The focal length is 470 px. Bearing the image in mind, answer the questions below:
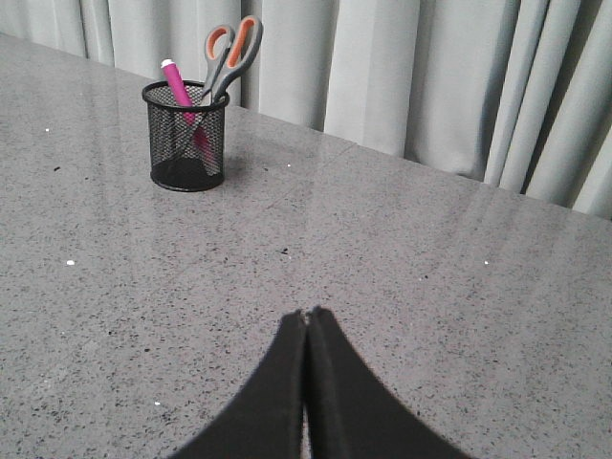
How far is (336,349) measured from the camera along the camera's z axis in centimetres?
9.1

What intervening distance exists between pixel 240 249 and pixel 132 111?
14.62 inches

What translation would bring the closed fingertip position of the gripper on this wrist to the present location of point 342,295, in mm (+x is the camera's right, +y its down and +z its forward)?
(27, 33, 280)

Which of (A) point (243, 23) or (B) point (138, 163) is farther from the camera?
(B) point (138, 163)

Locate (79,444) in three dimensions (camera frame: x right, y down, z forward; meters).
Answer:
(-0.128, 0.125, 0.262)

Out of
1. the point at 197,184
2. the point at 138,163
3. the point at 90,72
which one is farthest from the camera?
the point at 90,72

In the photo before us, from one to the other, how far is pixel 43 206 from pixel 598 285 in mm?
541

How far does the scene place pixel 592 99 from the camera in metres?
0.557

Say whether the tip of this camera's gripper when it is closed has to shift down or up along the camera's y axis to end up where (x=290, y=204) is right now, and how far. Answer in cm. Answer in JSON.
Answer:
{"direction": "up", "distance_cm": 4.9}

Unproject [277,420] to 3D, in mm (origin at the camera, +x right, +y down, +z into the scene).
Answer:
(-5, 29, 69)

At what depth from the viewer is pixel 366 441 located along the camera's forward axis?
0.063m

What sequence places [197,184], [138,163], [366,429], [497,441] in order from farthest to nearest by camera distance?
[138,163] → [197,184] → [497,441] → [366,429]

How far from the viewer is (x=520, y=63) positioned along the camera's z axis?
56.9 cm

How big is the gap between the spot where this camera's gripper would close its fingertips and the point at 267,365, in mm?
33

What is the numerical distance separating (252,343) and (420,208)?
28.6 cm

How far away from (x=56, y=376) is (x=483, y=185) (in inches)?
20.53

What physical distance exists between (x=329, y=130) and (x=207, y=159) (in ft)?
0.859

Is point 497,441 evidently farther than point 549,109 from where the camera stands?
No

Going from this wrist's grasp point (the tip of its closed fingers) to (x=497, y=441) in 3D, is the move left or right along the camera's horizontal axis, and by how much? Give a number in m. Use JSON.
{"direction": "right", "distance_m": 0.117}

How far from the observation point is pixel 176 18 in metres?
0.791

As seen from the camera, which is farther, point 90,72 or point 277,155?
point 90,72

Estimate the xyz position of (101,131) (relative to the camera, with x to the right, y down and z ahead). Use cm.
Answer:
(-27.1, -11.5, 61.6)

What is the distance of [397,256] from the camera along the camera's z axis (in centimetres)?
45.6

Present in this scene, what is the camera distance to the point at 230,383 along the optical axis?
0.308 metres

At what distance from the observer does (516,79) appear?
1.896 feet

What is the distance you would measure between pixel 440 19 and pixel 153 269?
484 millimetres

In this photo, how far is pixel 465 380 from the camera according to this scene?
33.5cm
